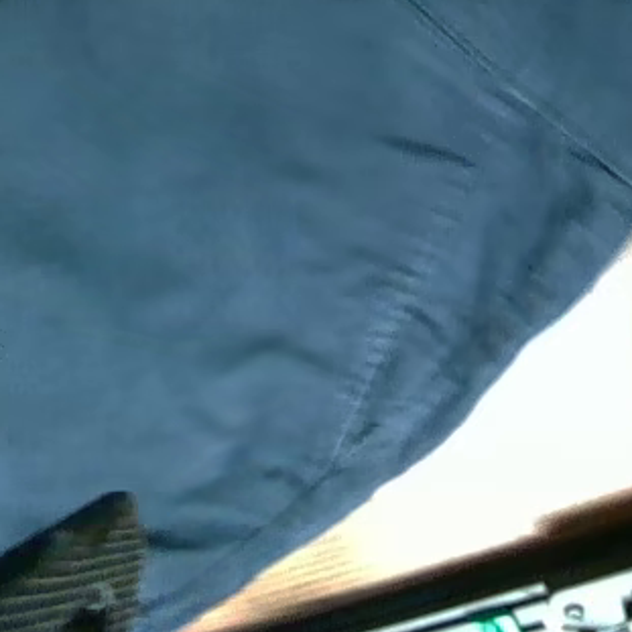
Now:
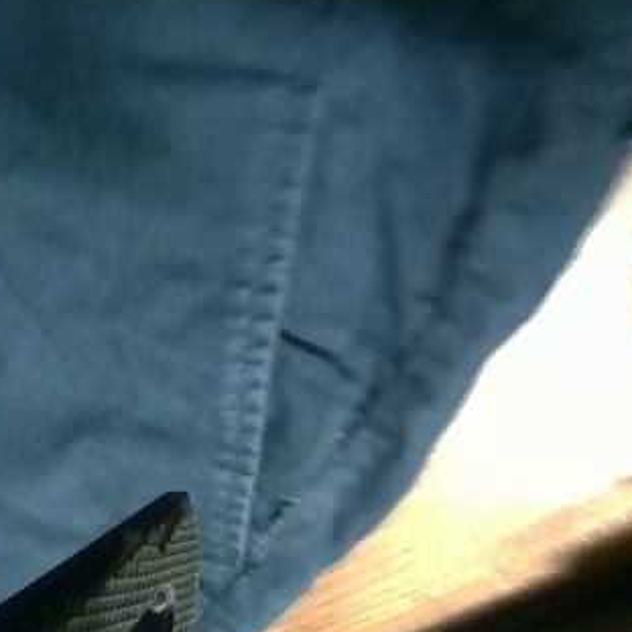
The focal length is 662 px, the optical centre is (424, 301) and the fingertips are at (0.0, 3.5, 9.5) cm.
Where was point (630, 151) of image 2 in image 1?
out of view
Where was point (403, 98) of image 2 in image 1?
[516, 176]
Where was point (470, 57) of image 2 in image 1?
[556, 160]
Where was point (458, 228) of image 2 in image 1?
[531, 255]
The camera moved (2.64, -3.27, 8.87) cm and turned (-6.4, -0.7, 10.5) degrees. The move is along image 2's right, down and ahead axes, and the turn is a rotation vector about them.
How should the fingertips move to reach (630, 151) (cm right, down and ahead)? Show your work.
Match in image 1: out of view, so can't triangulate
Estimated depth ≈ 13.4 cm
Right of the camera = (x − centre x) × depth / focal length = (630 − 424) × 13.4 / 662 = 4.2 cm
Down from the camera = (y − centre y) × depth / focal length = (151 − 301) × 13.4 / 662 = -3.0 cm
Offset = (right, down, depth) − fingertips = (4.2, -3.0, 13.4) − (0.0, 3.5, 9.5) = (4.2, -6.5, 3.9) cm
If I closed now, would that point be between the fingertips? no
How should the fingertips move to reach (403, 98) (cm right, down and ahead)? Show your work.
Match in image 1: (516, 176)
Lens distortion: small
Without the rotation = (516, 176) rotated by (6.4, 0.7, -10.5) degrees = (495, 81)
Disparity in x = 495 − 403 = 92 px
Pixels from centre = 495 − 424 = 71 px
Depth = (focal length × move right − pixels from centre × move ahead) / disparity = (662 × 2.64 − 71 × 8.87) / 92 = (1747.68 − 629.77) / 92 = 1117.91 / 92 = 12.2 cm
Right of the camera = (x − centre x) × depth / focal length = (403 − 424) × 12.2 / 662 = -0.4 cm
Down from the camera = (y − centre y) × depth / focal length = (98 − 301) × 12.2 / 662 = -3.7 cm
Offset = (right, down, depth) − fingertips = (-0.4, -3.7, 12.2) − (0.0, 3.5, 9.5) = (-0.4, -7.2, 2.7) cm
If I closed now, would that point be between the fingertips? no
